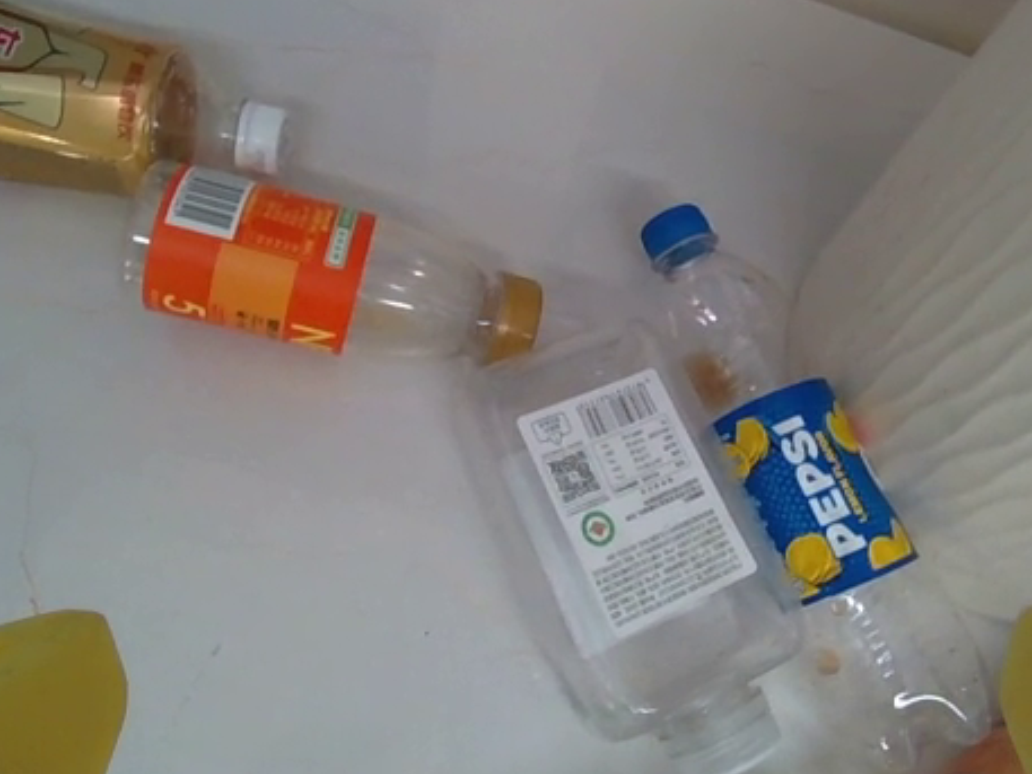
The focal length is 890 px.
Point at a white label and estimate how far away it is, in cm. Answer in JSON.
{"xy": [653, 538], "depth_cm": 31.6}
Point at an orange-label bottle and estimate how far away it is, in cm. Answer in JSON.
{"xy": [247, 256], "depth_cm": 32.0}
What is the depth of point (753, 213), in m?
0.449
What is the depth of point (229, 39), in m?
0.428
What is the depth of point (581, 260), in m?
0.415
